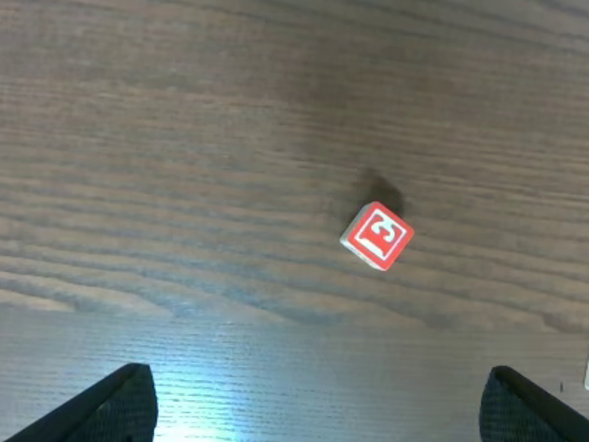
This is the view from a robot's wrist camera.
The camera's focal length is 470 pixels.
approach-axis distance from fingertips to the block located at (376,236): 17.0 centimetres
the block located at (376,236) horizontal side vs hand: Right
